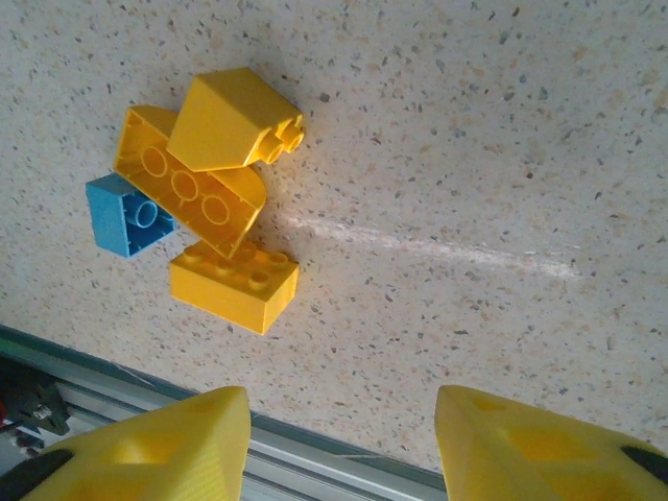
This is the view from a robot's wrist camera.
Question: Say whether the arm needs to shift left or right to align with the yellow brick at pixel column 246, row 289. Reply in plain English.
Answer: It's left for the yellow brick at pixel column 246, row 289.

Question: Can you tell how far the yellow brick at pixel column 246, row 289 is from the camera? Reply in plain English.
Answer: The yellow brick at pixel column 246, row 289 sits about 16.7cm away.

Question: Determine the left-right offset of the blue brick at pixel column 128, row 221 from the fingertips. Reply in plain English.
Answer: About 9.4cm to the left.

Question: How far ahead, along the approach direction, is the blue brick at pixel column 128, row 221 from the gripper fingers? Reply in plain English.
Answer: Something like 10.0cm.

